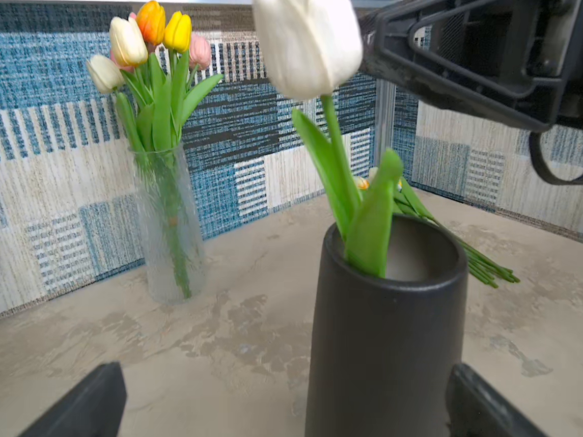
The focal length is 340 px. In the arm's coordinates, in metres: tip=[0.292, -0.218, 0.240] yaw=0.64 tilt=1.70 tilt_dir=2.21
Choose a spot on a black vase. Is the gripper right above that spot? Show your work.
Black vase: at (387, 337)
Spot straight below the gripper: below the picture
Error right in the picture ≈ 0.047 m
Error up in the picture ≈ 0.052 m
Picture right, in the arm's axes = (cos(yaw), sin(yaw)) = (cos(0.64), sin(0.64)) = (0.802, 0.597)
Picture up, in the arm's axes = (-sin(yaw), cos(yaw)) = (-0.597, 0.802)
Move = error right · picture right + error up · picture up = 0.047 · (0.802, 0.597) + 0.052 · (-0.597, 0.802) = (0.007, 0.070) m
Goal = tip + move = (0.292, -0.218) + (0.007, 0.070) = (0.299, -0.148) m
Length of the move = √(0.007² + 0.070²) = 0.070 m
Lined up (within 0.02 m)? 0.070 ≥ 0.02, so no
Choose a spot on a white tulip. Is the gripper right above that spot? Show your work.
White tulip: at (305, 19)
Spot straight below the gripper: below the picture
Error right in the picture ≈ 0.014 m
Error up in the picture ≈ 0.046 m
Picture right, in the arm's axes = (cos(yaw), sin(yaw)) = (cos(0.64), sin(0.64)) = (0.802, 0.597)
Picture up, in the arm's axes = (-sin(yaw), cos(yaw)) = (-0.597, 0.802)
Move = error right · picture right + error up · picture up = 0.014 · (0.802, 0.597) + 0.046 · (-0.597, 0.802) = (-0.016, 0.045) m
Goal = tip + move = (0.292, -0.218) + (-0.016, 0.045) = (0.276, -0.173) m
Length of the move = √((-0.016)² + 0.045²) = 0.048 m
Lined up (within 0.02 m)? 0.048 ≥ 0.02, so no
